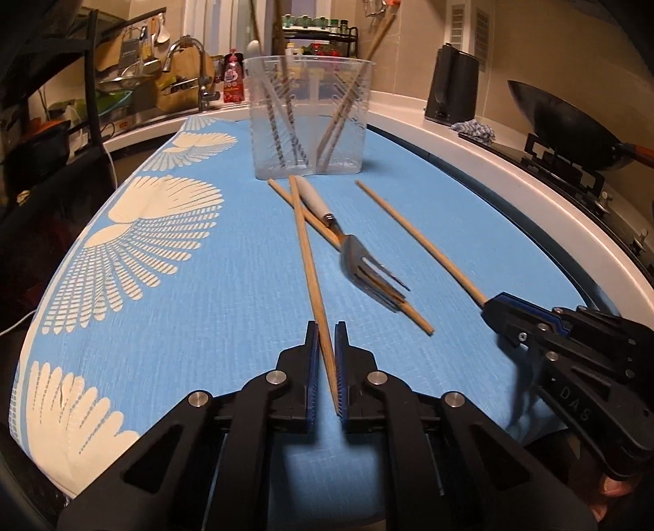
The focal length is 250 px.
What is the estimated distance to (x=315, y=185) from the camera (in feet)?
0.912

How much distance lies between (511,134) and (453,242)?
0.854 meters

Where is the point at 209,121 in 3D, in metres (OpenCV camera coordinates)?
(-0.319, -0.391, 0.543)

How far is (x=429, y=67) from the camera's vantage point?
0.715 metres

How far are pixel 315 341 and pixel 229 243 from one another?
0.120 meters

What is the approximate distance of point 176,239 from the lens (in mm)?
190

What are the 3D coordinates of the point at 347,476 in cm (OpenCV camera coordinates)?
(0.8, 8.5, 7.5)

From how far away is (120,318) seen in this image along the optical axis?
0.122 m

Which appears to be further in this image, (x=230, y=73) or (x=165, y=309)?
(x=230, y=73)

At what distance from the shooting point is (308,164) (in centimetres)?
29.9

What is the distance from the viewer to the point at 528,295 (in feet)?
0.525

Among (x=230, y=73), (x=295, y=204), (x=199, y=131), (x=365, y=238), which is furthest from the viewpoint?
(x=230, y=73)

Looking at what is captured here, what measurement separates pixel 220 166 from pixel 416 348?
1.137 ft

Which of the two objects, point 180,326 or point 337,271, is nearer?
point 180,326

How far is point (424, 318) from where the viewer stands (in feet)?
0.461

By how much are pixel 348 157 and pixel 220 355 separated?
0.284 metres

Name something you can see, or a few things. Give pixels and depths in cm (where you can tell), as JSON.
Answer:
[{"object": "worktop", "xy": [254, 286], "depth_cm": 15.6}, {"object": "clear holder", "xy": [309, 119]}]

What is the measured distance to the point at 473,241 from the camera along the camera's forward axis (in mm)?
212
